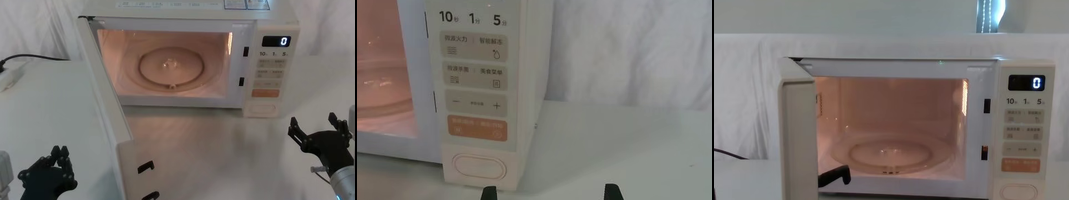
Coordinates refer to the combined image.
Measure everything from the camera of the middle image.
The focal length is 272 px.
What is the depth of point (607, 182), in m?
0.333
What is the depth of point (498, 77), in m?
0.235
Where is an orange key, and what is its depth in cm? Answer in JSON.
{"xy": [478, 127], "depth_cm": 25.9}
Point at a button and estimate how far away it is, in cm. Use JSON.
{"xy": [478, 165], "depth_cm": 27.9}
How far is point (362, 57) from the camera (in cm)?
54.2
